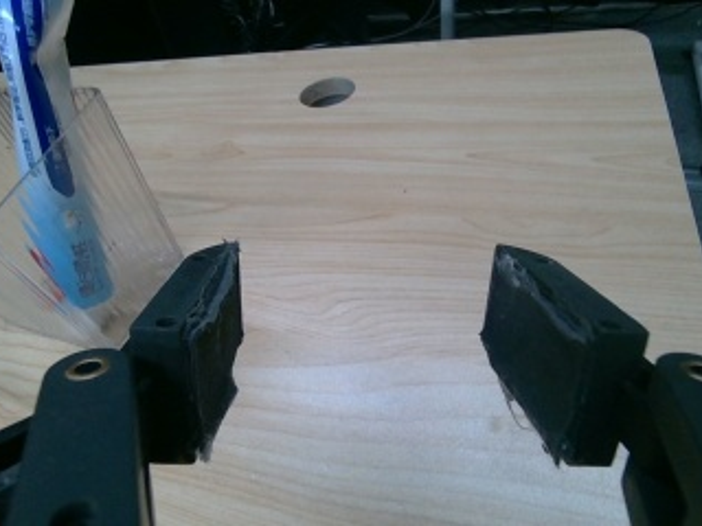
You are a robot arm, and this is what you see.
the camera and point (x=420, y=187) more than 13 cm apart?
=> yes
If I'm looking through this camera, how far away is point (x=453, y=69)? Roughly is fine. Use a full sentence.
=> Point (x=453, y=69) is at a depth of 40 cm.
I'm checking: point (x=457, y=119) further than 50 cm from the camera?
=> no
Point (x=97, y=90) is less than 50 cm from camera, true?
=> yes
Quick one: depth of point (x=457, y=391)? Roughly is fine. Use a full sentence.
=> Point (x=457, y=391) has a depth from the camera of 22 cm.
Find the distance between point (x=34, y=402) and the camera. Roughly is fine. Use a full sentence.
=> The camera sees point (x=34, y=402) at a depth of 25 cm.
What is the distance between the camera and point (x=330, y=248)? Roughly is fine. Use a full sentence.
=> The distance from the camera to point (x=330, y=248) is 29 cm.
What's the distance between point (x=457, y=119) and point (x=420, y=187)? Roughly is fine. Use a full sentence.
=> Measured in 3D, the distance from point (x=457, y=119) to point (x=420, y=187) is 8 cm.
